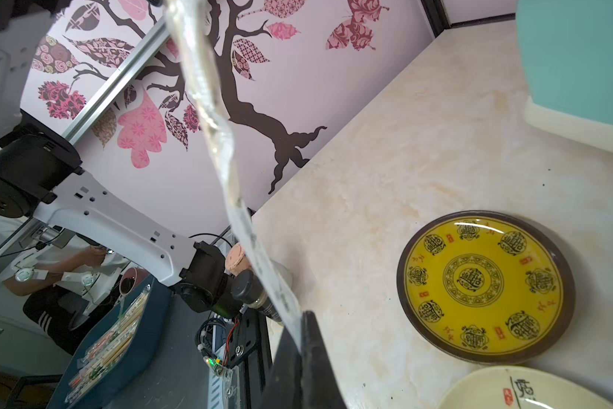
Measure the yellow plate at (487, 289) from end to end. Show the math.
Physical span ≈ 14.4 cm
Edge pixels: (486, 211), (486, 363)
Span in the image = 363 - 211 = 152 px
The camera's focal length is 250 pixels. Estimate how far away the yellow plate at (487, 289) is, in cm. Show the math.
Depth = focal length · physical span / span in the image = 250 · 14.4 / 152 = 23.7 cm
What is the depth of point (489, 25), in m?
0.536
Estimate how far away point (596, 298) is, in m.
0.204
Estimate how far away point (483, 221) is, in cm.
28.5
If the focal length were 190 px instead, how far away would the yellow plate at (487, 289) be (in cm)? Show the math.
Depth = focal length · physical span / span in the image = 190 · 14.4 / 152 = 18.0 cm
